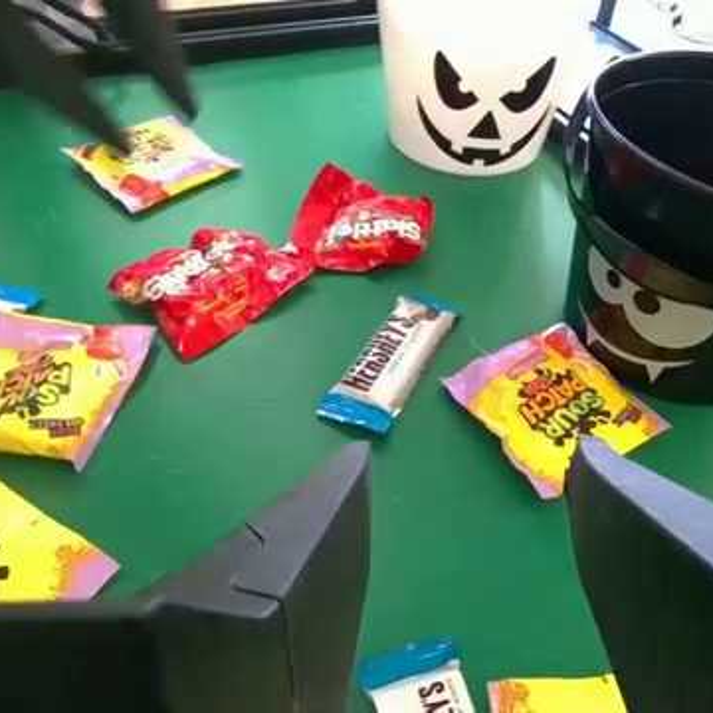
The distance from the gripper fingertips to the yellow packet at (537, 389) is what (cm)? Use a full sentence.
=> Measured at the fingertips, my distance to the yellow packet at (537, 389) is 19.0 centimeters.
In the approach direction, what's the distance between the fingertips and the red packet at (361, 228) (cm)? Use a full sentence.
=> Moving straight along its axis, the tool tip reaches the level of the red packet at (361, 228) after 26.8 centimeters.
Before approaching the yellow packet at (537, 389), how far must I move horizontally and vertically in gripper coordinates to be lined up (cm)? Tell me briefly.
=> You'd move 4.4 centimeters to the right and 6.0 centimeters down.
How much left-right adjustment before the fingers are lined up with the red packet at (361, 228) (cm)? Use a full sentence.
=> The lateral move that lines the hand up with the red packet at (361, 228) is 4.2 centimeters to the left.
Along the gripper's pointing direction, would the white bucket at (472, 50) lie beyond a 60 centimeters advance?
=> No
